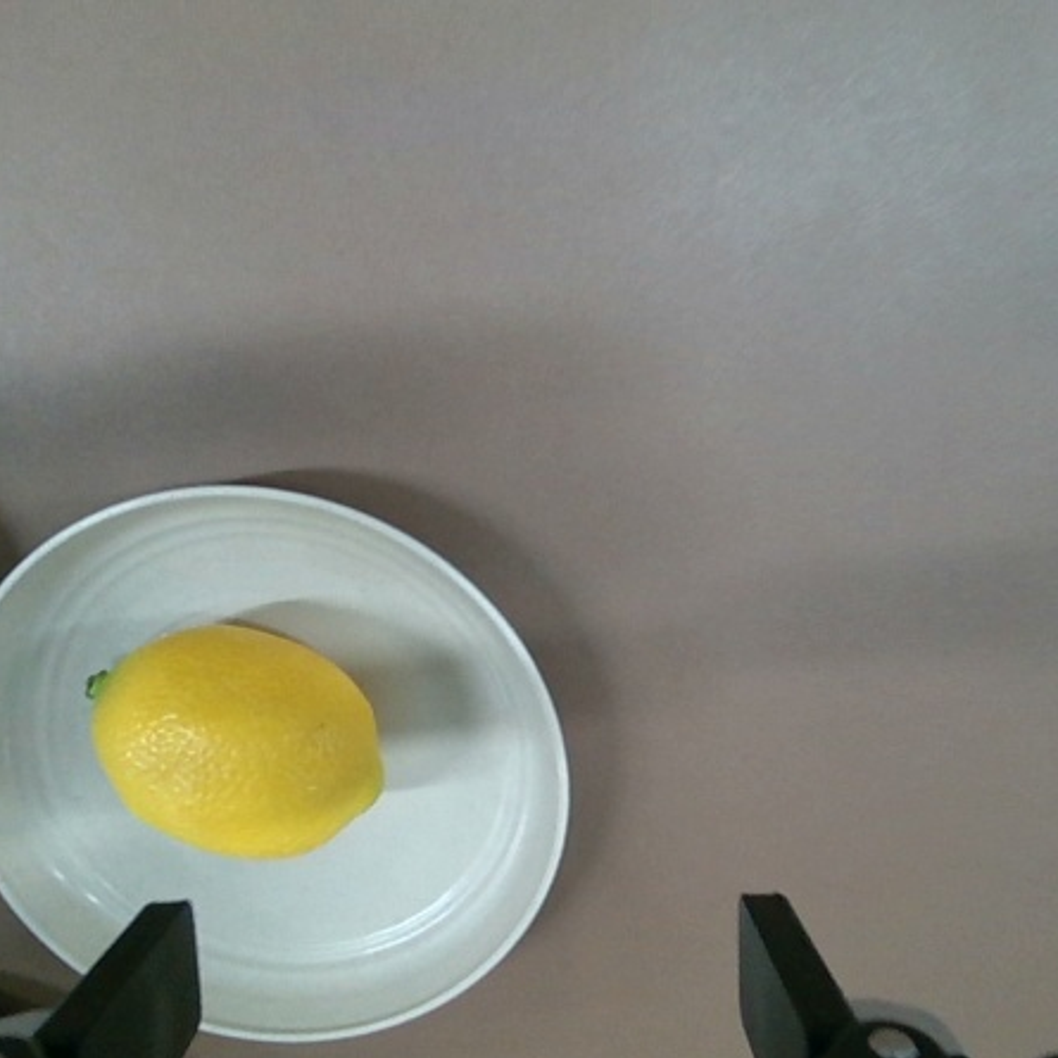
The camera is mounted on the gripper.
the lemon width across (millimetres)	76
